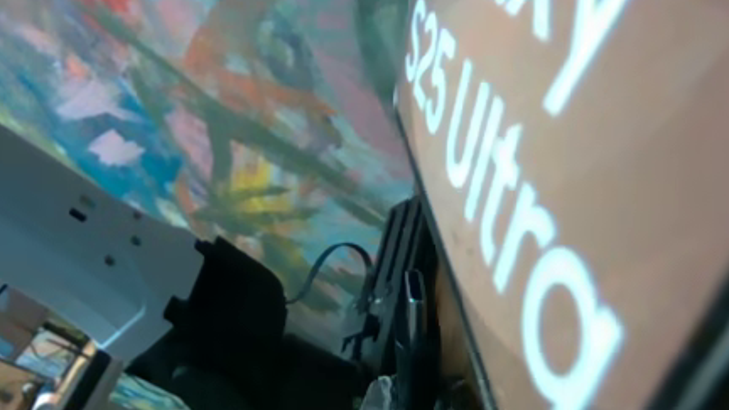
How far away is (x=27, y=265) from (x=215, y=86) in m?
0.801

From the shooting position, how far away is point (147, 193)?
1339 mm

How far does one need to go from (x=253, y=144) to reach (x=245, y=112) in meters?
0.082

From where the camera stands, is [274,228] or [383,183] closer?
[383,183]

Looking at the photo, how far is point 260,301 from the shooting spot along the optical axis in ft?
1.051

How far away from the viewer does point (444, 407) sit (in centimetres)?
8.0

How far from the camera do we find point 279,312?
1.066 feet

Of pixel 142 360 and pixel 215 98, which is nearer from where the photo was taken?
pixel 142 360

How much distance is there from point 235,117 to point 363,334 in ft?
2.445

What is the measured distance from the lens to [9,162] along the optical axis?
0.259 metres

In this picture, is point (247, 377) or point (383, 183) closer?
point (247, 377)

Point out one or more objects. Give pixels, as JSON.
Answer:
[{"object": "phone", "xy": [630, 122]}]

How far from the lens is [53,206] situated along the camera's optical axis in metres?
0.264

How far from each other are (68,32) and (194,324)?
0.911 meters

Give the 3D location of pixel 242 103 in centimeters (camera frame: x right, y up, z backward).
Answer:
(-22.1, 18.4, -102.3)

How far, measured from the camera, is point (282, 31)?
87.2cm

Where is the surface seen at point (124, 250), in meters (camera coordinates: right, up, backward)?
(-0.119, -0.023, -0.279)

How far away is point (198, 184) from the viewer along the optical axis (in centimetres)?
126.1
